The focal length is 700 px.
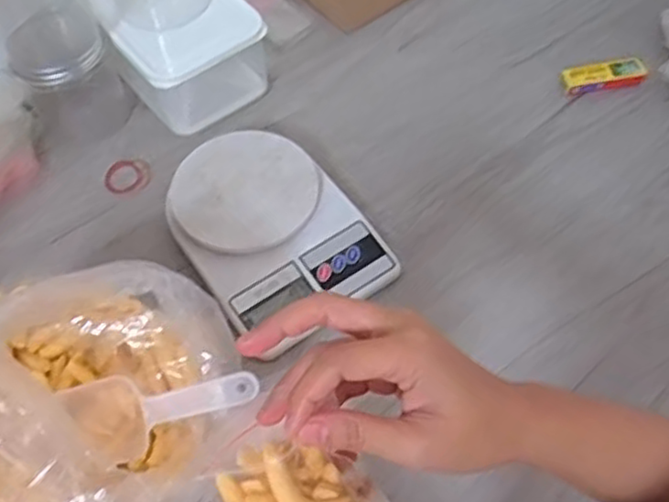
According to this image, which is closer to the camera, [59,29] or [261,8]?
[59,29]

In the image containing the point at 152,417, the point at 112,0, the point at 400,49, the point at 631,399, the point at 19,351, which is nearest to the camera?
the point at 152,417

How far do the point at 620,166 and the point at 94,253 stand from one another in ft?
1.70

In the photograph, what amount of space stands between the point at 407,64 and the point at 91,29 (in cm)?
33.1

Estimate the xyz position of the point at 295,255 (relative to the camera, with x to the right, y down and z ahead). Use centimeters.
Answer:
(-3.5, 0.4, 61.9)

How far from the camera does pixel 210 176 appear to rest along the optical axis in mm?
659

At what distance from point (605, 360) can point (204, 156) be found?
0.40m

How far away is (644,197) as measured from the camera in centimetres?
67.8

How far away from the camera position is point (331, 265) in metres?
0.62

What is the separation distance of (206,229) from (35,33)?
0.788ft

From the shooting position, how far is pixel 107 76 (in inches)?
29.66

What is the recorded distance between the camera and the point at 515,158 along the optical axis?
2.328 ft

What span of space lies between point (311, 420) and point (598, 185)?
0.49m

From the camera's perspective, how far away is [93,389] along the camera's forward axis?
46.9 cm

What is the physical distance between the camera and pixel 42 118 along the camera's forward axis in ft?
2.40

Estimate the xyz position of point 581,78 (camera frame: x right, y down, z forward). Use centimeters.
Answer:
(25.8, -18.0, 73.2)

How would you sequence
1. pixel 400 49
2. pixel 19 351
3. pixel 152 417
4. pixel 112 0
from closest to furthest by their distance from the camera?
pixel 152 417, pixel 19 351, pixel 112 0, pixel 400 49

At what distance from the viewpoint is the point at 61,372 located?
0.49 meters

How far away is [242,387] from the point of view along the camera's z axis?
0.44 m

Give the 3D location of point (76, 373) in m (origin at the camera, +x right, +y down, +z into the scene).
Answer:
(-0.178, 0.084, 0.482)

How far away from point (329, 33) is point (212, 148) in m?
0.23

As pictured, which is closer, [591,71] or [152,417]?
[152,417]

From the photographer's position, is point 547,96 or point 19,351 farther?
point 547,96
